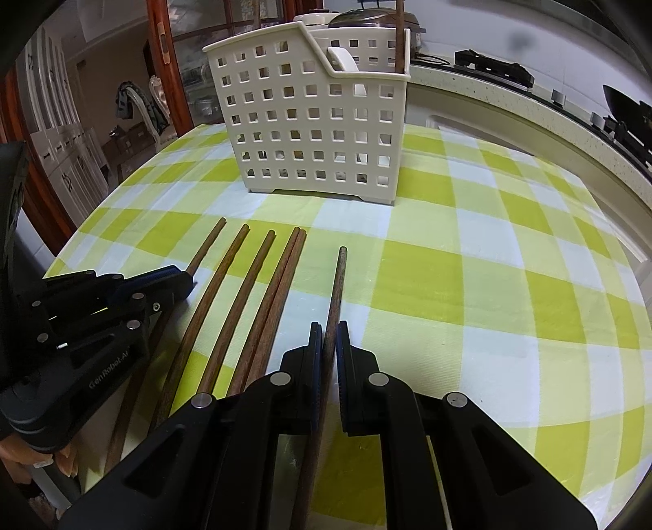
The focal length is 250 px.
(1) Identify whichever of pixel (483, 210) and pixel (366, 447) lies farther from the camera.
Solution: Pixel (483, 210).
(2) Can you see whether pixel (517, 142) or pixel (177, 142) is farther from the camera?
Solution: Pixel (177, 142).
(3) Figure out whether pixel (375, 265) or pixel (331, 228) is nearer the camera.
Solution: Pixel (375, 265).
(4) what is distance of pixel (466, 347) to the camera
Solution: 12.0 cm.
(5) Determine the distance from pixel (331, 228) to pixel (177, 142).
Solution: 45.9 cm.
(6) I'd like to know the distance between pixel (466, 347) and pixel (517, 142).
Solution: 44.3 cm.
